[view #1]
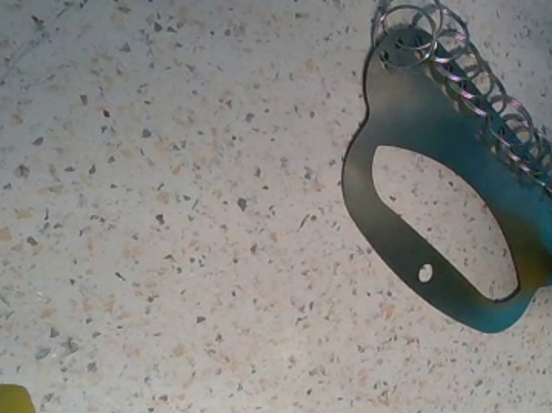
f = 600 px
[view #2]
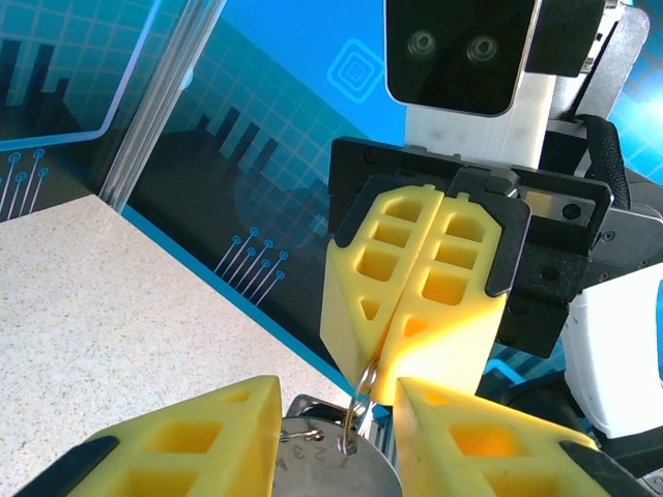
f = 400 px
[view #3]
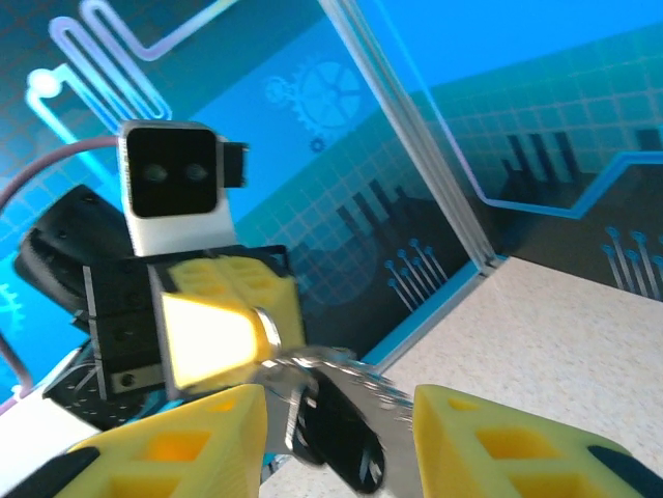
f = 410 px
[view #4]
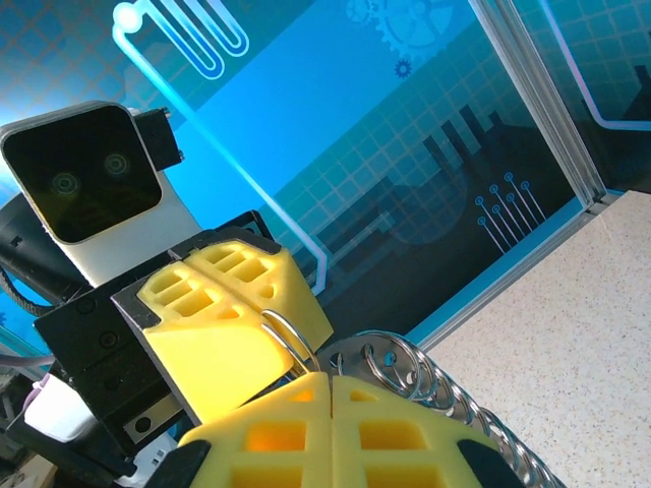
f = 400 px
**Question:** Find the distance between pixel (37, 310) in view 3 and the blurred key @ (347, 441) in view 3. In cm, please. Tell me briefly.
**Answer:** I'd say 73.3 cm.

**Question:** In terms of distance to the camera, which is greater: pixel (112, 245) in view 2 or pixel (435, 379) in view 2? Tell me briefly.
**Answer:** Pixel (112, 245) in view 2 is the more distant one.

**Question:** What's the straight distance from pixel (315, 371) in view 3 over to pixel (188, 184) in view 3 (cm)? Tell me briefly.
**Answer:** approx 11.3 cm

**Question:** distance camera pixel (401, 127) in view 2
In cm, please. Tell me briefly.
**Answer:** I'd say 64.0 cm.

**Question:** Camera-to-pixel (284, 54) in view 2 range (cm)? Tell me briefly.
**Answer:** About 64.4 cm.

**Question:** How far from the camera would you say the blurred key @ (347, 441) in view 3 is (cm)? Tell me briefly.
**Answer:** Around 13.1 cm.

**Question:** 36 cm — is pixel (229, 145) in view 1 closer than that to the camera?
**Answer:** Yes

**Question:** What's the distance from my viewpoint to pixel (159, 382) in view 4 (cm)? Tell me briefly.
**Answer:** It's about 15.8 cm away.

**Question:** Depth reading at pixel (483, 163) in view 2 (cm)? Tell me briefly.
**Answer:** Roughly 15.1 cm.

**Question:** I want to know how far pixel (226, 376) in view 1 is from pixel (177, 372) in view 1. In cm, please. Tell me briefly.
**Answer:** My estimate is 1.7 cm.

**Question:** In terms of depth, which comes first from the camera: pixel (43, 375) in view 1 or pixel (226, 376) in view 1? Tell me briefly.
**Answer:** Closer: pixel (43, 375) in view 1

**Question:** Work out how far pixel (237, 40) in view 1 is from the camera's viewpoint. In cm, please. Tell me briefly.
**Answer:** 19.4 cm.

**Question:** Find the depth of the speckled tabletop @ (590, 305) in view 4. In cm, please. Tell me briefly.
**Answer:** 60.9 cm or so.

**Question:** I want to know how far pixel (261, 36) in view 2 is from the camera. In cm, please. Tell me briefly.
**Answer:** About 64.1 cm from the camera.

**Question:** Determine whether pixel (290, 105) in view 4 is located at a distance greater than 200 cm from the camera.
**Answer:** No

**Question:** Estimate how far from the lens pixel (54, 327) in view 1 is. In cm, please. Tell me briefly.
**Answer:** It's 17.5 cm away.

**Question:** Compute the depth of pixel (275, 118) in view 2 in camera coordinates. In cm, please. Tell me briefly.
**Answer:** Its depth is about 68.7 cm.

